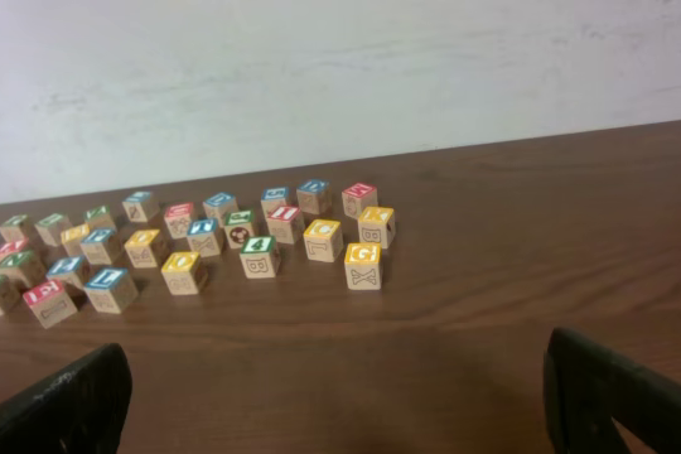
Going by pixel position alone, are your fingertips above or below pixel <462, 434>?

Above

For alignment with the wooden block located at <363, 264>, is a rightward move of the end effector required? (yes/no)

Yes

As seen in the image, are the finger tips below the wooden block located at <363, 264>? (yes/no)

Yes

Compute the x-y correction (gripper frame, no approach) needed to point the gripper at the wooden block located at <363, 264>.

29 millimeters to the right, 105 millimeters down

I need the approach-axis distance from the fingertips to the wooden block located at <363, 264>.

234 millimeters

